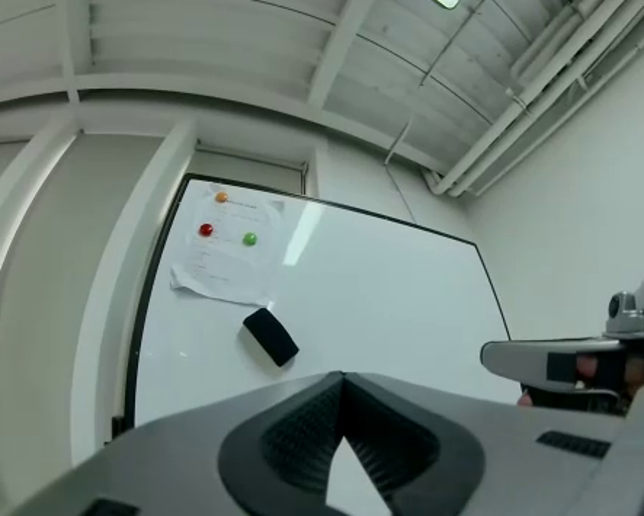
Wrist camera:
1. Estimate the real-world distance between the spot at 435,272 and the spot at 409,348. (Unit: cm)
32 centimeters
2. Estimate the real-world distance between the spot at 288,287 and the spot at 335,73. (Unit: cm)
137 centimeters
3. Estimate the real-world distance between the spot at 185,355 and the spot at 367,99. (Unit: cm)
186 centimeters
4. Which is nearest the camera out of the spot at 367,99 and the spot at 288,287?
The spot at 288,287
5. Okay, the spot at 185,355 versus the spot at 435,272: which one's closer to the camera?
The spot at 185,355
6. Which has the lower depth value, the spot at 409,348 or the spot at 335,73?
The spot at 409,348
